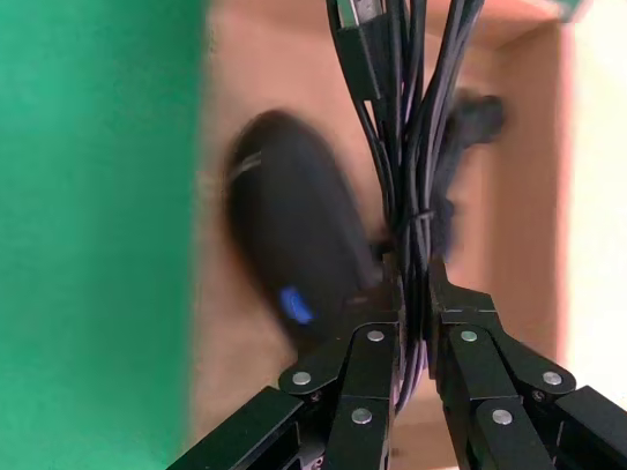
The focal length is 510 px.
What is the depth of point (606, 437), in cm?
8.5
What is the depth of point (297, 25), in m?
0.24
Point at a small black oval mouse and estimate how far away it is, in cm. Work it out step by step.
Position in the image: (300, 258)
Endpoints: (242, 257), (351, 195)
Size in pixels = sqrt((351 - 242)^2 + (257 - 195)^2) = 125 px
Physical size ≈ 5.8 cm
Depth = focal length * physical size / size in pixels = 510 * 5.8 / 125 = 23.7 cm
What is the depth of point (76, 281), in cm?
19.8
